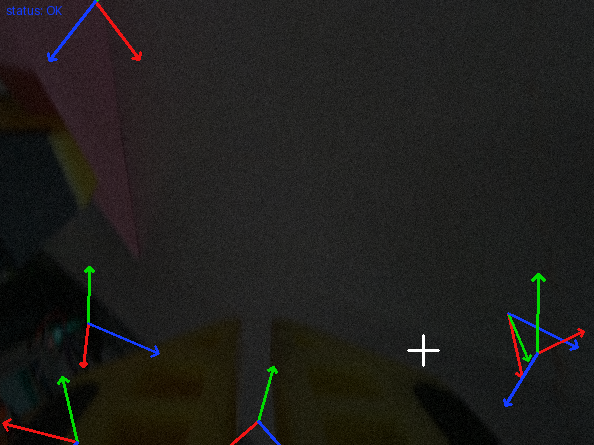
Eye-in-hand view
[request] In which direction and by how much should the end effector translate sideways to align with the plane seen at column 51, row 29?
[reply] That's 7.4 cm to the left.
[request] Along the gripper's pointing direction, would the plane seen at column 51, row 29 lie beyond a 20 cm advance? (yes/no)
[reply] No.
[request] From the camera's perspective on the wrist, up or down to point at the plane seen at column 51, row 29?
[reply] The answer is up.
